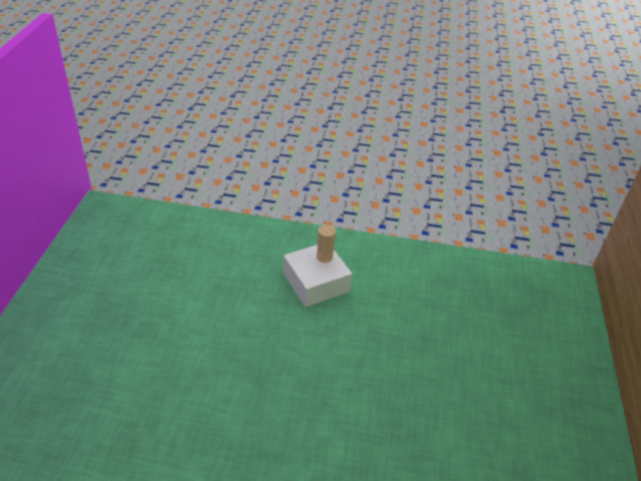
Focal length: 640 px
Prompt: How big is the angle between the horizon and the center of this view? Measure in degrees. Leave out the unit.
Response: 42

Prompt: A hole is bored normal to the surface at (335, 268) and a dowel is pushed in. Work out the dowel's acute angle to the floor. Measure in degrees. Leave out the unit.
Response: 90

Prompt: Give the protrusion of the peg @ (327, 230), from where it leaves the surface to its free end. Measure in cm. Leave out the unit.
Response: 6.4

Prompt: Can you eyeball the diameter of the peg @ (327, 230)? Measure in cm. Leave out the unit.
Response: 3.0

